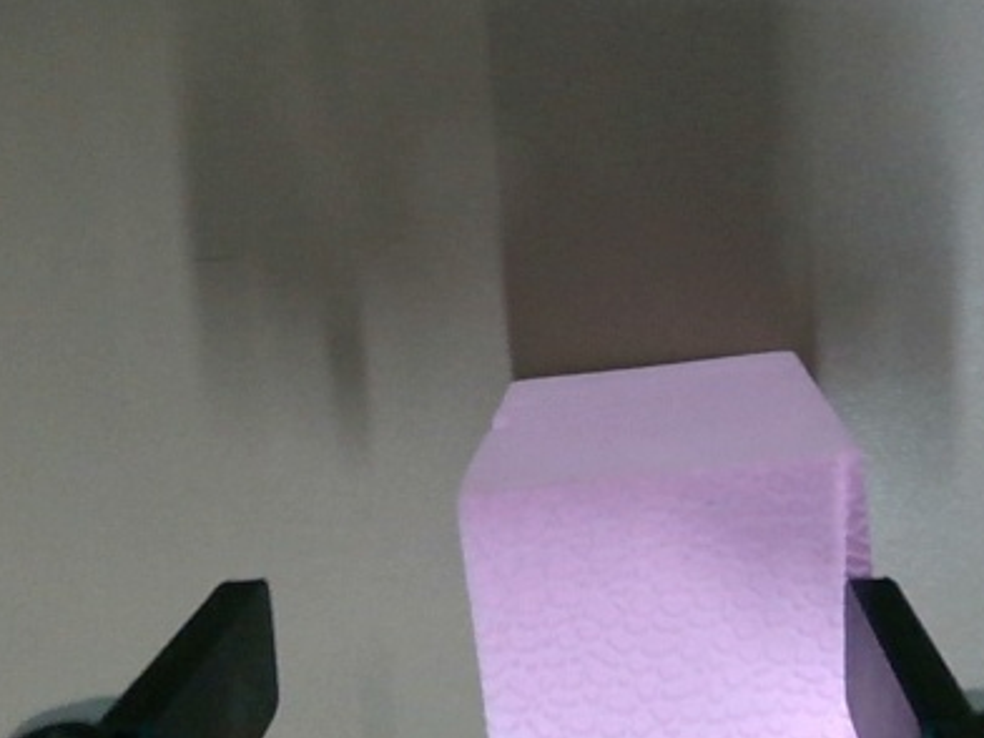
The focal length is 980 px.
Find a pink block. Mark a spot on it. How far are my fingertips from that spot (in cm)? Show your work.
Where the fingertips would meet: pixel (561, 593), depth ≈ 16.4 cm
Pink block: pixel (661, 518), depth ≈ 14.3 cm
Forward = object depth - fingertip depth = 14.3 - 16.4 = -2.1 cm
Right of the fingertips ≈ 1.6 cm
Down from the fingertips ≈ -1.9 cm
Straight-line distance = √(forward² + right² + down²) = √((-2.1)² + 1.6² + (-1.9)²) = 3.3 cm
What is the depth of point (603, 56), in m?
0.193
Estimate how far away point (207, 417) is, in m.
0.210
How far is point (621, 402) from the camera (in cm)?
18.0
